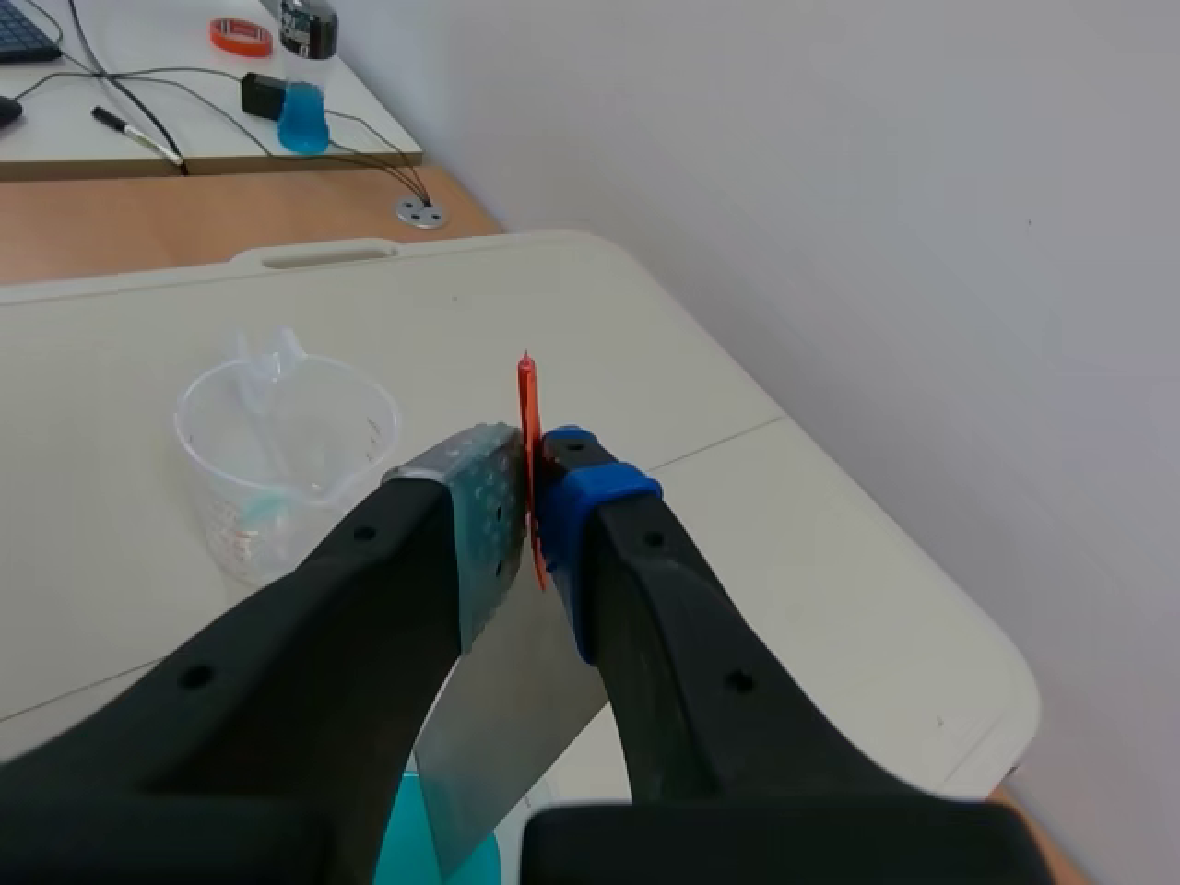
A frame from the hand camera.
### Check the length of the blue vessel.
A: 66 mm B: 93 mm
B: 93 mm

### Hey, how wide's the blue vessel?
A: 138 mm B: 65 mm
B: 65 mm

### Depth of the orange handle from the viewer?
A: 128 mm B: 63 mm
A: 128 mm

